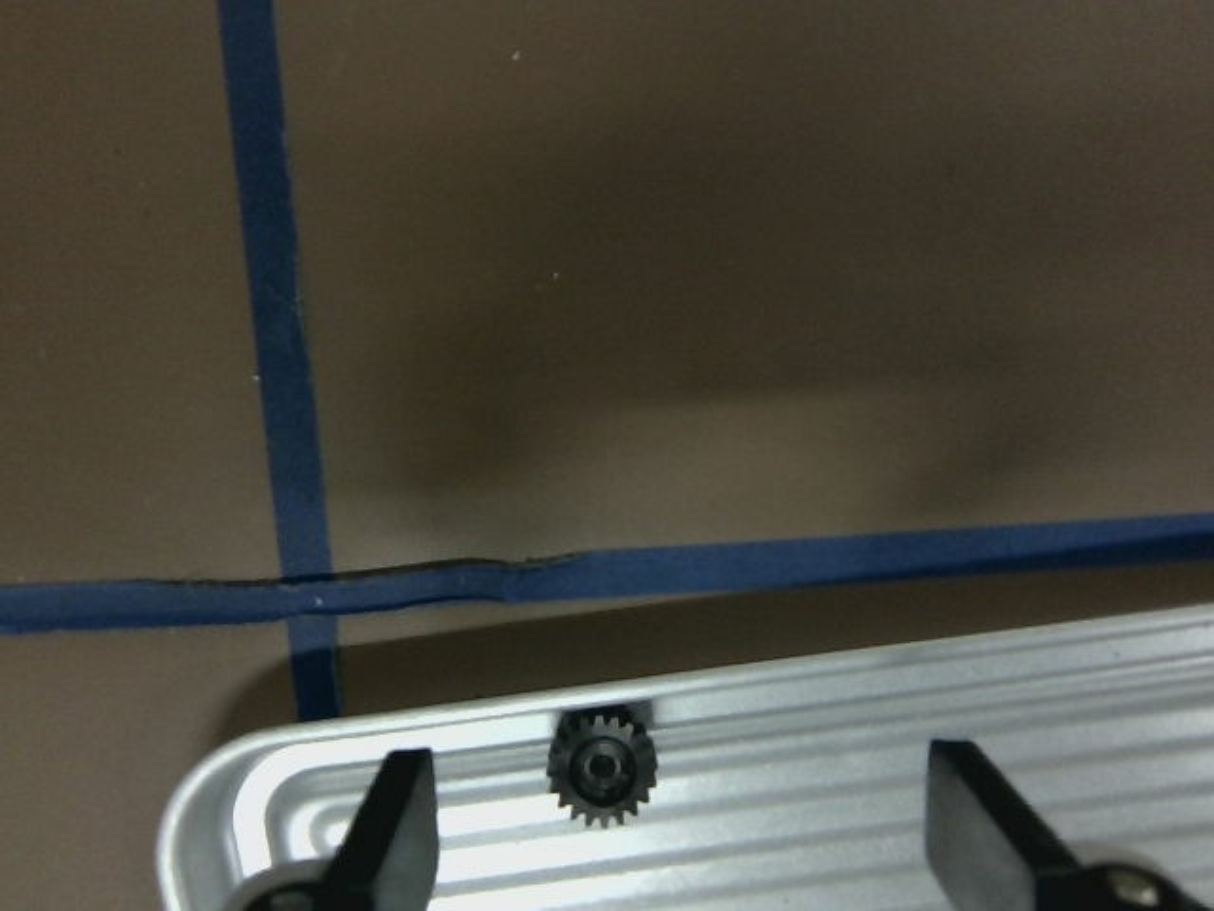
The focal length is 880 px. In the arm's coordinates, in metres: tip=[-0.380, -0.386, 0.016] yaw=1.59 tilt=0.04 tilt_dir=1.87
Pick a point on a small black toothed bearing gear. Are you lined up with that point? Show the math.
Small black toothed bearing gear: pixel (600, 758)
Going straight down, the gripper lands at: (661, 713)
Gap right in the picture ≈ -0.013 m
Gap up in the picture ≈ -0.009 m
Picture right, in the arm's axes = (cos(yaw), sin(yaw)) = (cos(1.59), sin(1.59)) = (-0.019, 1.000)
Picture up, in the arm's axes = (-sin(yaw), cos(yaw)) = (-1.000, -0.019)
Move = gap right × picture right + gap up × picture up = -0.013 × (-0.019, 1.000) + (-0.009) × (-1.000, -0.019) = (0.009, -0.013) m
New position = tip + move = (-0.380, -0.386) + (0.009, -0.013) = (-0.371, -0.399) m
Distance to move = √(0.009² + (-0.013)²) = 0.016 m
Lined up (within 0.02 m)? 0.016 < 0.02, so yes
